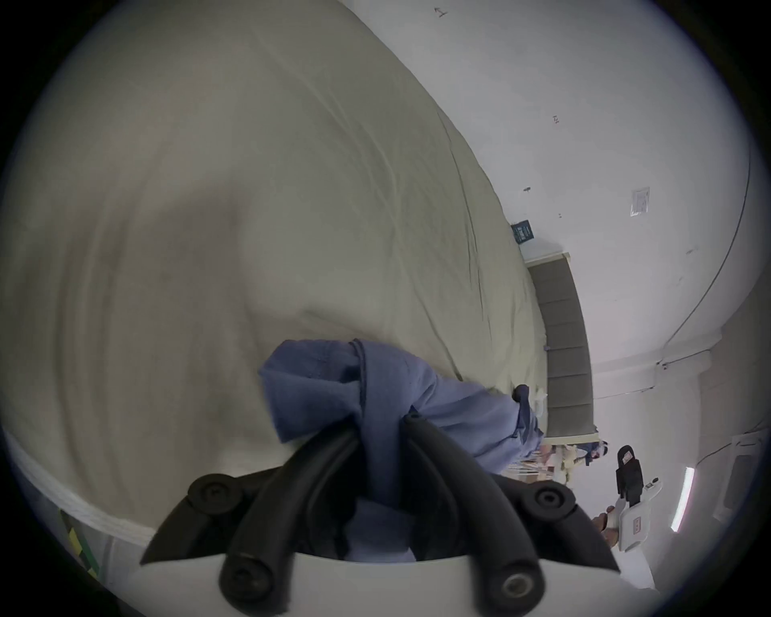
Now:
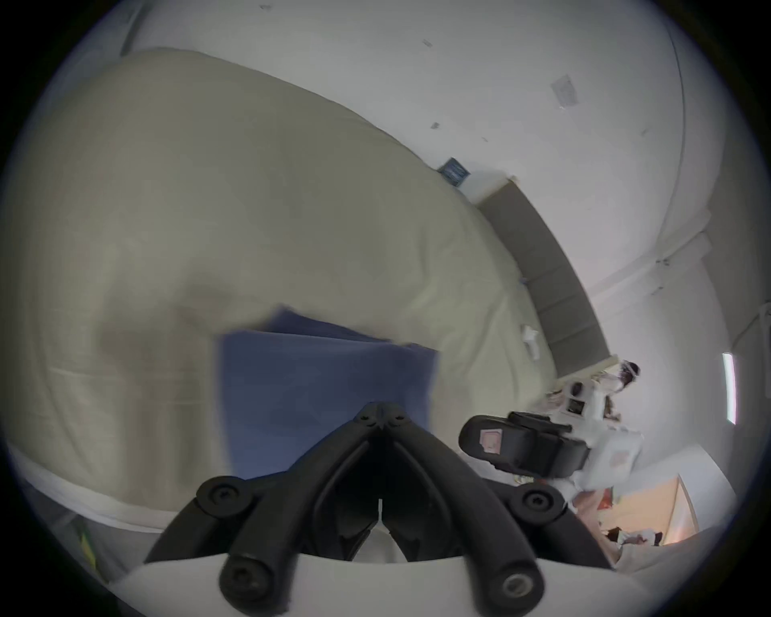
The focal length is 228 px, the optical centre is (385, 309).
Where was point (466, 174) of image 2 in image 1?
[531, 237]
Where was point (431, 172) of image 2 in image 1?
[510, 229]
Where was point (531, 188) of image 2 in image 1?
[576, 267]
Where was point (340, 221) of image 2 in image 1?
[488, 280]
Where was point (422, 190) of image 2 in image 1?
[509, 250]
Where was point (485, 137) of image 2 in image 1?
[561, 213]
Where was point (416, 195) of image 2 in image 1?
[508, 256]
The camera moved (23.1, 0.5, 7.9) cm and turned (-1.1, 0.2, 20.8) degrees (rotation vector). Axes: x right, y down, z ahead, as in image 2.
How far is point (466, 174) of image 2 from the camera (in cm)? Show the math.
In image 1: (531, 237)
Lens distortion: too large to triangulate
Estimated depth ~ 116.7 cm
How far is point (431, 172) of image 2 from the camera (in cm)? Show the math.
In image 1: (510, 229)
Lens distortion: too large to triangulate
Estimated depth ~ 91.7 cm
